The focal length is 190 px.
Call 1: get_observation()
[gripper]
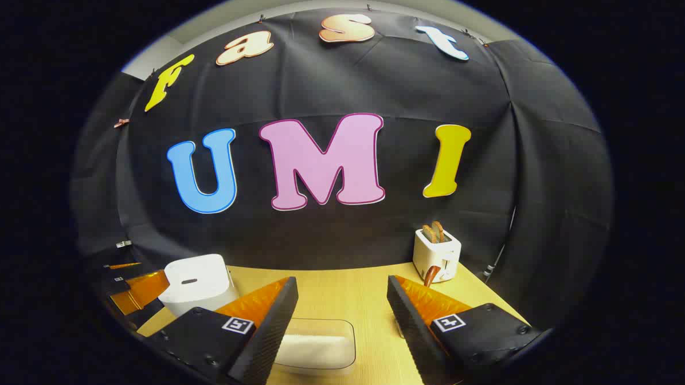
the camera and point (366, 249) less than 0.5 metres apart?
Nope.

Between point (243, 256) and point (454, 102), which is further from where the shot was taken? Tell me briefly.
Point (243, 256) is further away.

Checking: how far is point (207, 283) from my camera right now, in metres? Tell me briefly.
About 0.311 metres from the camera.

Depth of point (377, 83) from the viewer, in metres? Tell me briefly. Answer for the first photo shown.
Maybe 0.459 metres.

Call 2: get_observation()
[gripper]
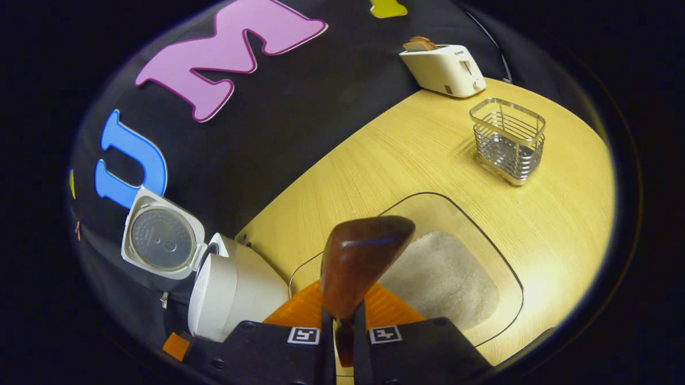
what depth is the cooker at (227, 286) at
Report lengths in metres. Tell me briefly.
Depth: 0.179 metres.

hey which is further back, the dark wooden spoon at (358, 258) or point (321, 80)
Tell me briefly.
Point (321, 80) is further away.

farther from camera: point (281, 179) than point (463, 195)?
Yep.

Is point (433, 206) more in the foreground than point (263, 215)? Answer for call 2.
Yep.

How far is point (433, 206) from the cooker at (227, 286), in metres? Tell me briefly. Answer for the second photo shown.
It's about 0.331 metres.

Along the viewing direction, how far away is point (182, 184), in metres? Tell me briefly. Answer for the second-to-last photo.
Depth: 0.461 metres.

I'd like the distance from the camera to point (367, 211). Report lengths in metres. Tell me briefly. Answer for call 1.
Maybe 0.597 metres.

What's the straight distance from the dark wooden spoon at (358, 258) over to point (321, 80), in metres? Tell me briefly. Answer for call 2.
~0.439 metres

